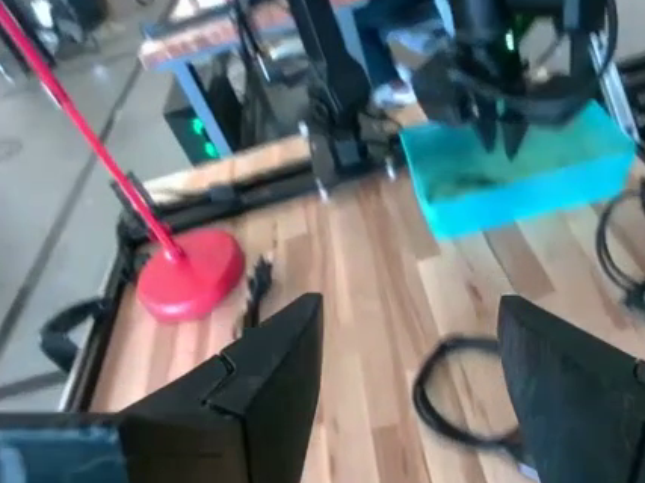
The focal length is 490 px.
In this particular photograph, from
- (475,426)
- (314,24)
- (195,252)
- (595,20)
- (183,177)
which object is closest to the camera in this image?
(595,20)

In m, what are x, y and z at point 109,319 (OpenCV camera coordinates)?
(-0.285, 0.105, 0.690)

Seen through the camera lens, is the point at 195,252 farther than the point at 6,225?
No

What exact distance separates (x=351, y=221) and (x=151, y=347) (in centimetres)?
30.9

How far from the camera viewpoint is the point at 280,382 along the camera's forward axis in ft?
0.24

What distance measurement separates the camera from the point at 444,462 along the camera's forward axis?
0.42m

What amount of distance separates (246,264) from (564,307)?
0.42 metres

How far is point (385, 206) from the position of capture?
69.9 cm

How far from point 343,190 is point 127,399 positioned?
40.3 cm

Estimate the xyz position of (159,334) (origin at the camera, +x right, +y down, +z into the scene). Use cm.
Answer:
(-20.8, 11.9, 65.2)

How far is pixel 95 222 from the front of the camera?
9.341 feet

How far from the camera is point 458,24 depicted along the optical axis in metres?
0.43

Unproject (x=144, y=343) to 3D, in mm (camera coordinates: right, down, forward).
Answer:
(-226, 130, 649)

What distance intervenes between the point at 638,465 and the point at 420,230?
59.1 cm

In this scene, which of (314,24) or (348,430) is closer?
(348,430)

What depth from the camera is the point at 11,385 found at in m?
2.06

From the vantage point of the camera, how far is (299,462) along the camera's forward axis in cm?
8.6

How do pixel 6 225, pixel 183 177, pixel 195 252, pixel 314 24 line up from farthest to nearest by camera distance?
1. pixel 6 225
2. pixel 183 177
3. pixel 195 252
4. pixel 314 24

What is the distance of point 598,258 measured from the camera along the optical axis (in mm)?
513

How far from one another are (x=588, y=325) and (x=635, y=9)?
3.11m

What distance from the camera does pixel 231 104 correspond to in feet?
7.79

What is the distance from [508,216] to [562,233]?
6.6 centimetres

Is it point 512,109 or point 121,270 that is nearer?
point 512,109
